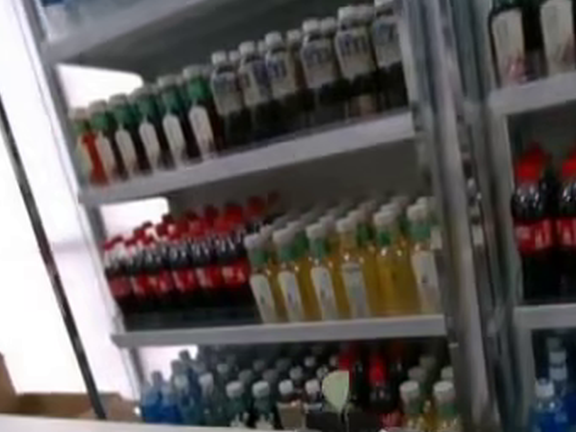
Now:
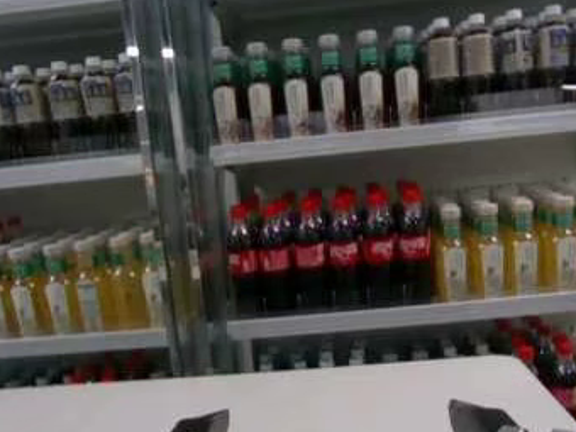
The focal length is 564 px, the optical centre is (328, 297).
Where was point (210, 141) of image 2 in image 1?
[491, 85]
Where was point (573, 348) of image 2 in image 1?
out of view
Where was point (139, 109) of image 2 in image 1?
[407, 57]
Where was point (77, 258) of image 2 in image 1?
[339, 238]
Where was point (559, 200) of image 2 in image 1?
out of view
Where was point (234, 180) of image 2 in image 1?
[511, 128]
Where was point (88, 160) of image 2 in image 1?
[348, 129]
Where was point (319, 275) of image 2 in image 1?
out of view
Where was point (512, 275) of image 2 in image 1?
out of view
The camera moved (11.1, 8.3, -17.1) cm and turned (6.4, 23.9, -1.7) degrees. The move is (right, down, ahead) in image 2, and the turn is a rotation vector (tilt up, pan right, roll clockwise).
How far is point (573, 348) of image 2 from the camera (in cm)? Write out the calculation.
Match in image 1: out of view, so can't triangulate
Estimated depth: about 117.9 cm
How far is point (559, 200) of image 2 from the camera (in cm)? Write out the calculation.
Match in image 1: out of view, so can't triangulate
Estimated depth: about 110.3 cm
